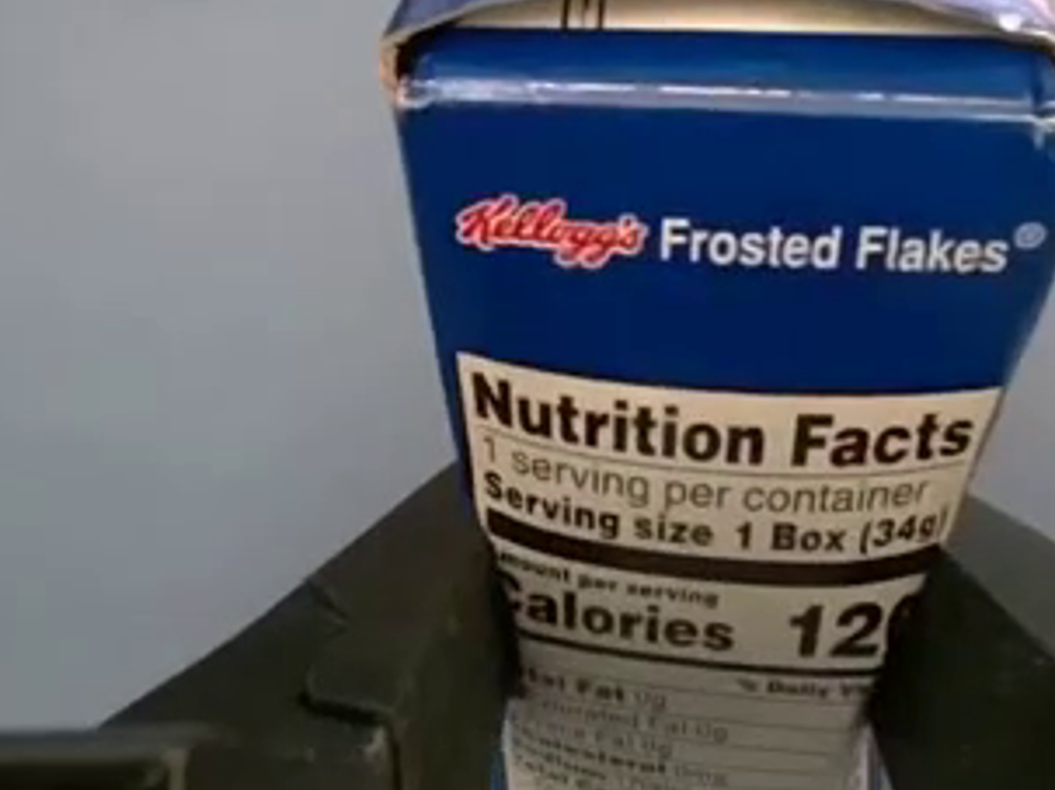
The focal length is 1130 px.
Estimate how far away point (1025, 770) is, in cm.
6.8
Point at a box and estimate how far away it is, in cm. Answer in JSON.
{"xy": [746, 109], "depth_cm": 6.1}
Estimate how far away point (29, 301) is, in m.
0.261
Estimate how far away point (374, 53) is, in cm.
36.5
